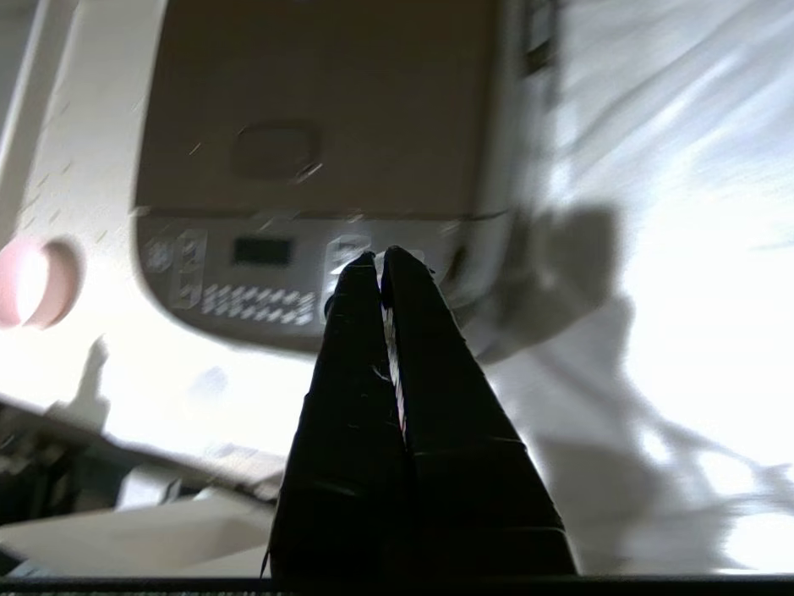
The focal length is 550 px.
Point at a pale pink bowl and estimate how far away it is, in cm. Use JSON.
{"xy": [34, 273], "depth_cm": 72.8}
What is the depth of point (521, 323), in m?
0.423
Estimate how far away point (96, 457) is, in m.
0.643
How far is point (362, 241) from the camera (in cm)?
27.8
